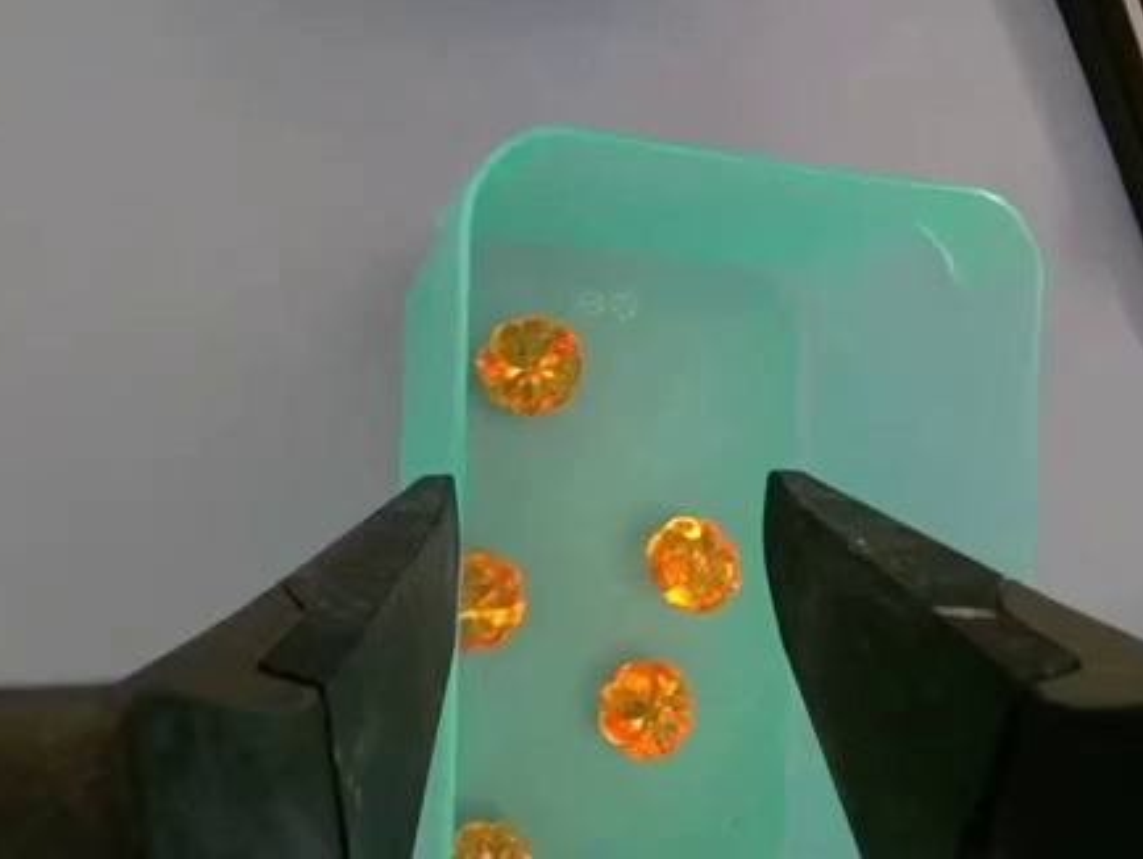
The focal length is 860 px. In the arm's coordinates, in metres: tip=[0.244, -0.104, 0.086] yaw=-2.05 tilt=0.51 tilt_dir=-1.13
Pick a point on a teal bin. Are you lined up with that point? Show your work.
Teal bin: pixel (799, 304)
Spot straight below the gripper: (448, 479)
Gap right in the image ≈ 0.095 m
Gap up in the image ≈ 0.045 m
Image right, in the arm's axes = (cos(yaw), sin(yaw)) = (cos(-2.05), sin(-2.05)) = (-0.461, -0.887)
Image up, in the arm's axes = (-sin(yaw), cos(yaw)) = (0.887, -0.461)
Move = gap right × image right + gap up × image up = 0.095 × (-0.461, -0.887) + 0.045 × (0.887, -0.461) = (-0.004, -0.105) m
Target = tip + move = (0.244, -0.104) + (-0.004, -0.105) = (0.240, -0.209) m
Length of the move = √((-0.004)² + (-0.105)²) = 0.105 m
Lined up (within 0.02 m)? 0.105 ≥ 0.02, so no
